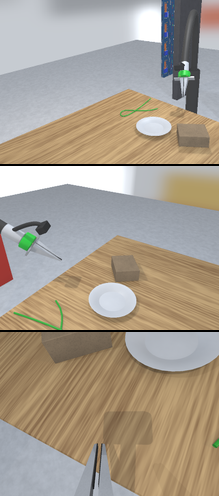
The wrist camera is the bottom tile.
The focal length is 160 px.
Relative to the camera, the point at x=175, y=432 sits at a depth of 20 centimetres.
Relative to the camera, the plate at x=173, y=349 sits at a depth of 26 centimetres.
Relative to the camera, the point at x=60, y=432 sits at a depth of 23 centimetres.
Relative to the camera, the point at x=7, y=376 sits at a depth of 30 centimetres.
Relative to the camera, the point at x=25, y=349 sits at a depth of 32 centimetres.
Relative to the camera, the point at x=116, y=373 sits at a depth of 26 centimetres.
